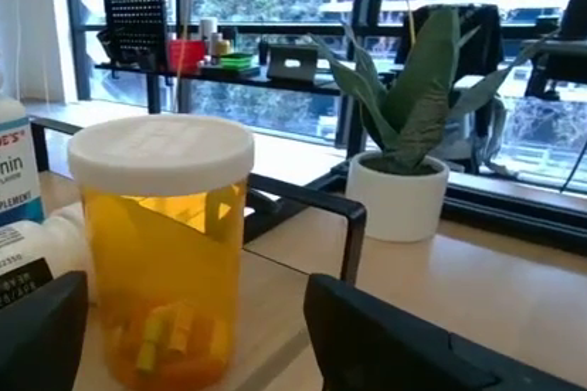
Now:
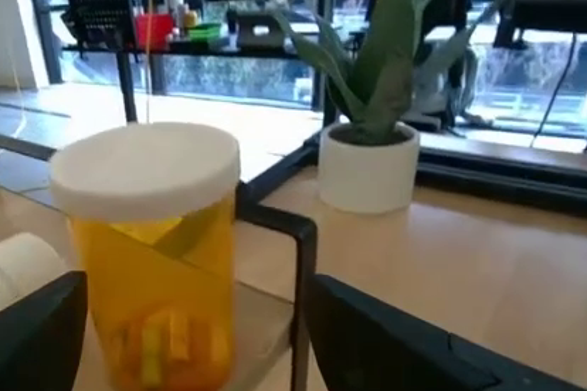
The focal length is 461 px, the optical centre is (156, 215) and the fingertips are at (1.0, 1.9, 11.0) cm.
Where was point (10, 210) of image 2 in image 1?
[58, 194]
